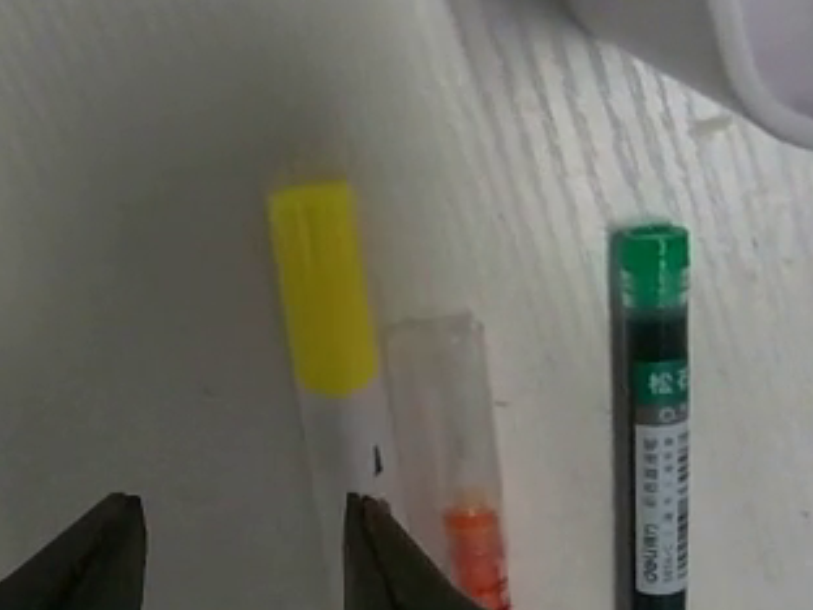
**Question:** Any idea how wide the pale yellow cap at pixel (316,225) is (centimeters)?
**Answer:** Somewhere near 1.2 centimeters.

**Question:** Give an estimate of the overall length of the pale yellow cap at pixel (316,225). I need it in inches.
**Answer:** I make the pale yellow cap at pixel (316,225) about 1.3 inches.

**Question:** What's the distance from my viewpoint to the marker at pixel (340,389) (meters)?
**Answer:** Roughly 0.163 meters from the viewpoint.

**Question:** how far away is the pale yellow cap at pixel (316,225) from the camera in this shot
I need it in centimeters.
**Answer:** About 14.9 centimeters from the camera.

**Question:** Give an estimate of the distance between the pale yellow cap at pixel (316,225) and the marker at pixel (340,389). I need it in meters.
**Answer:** About 0.028 meters.

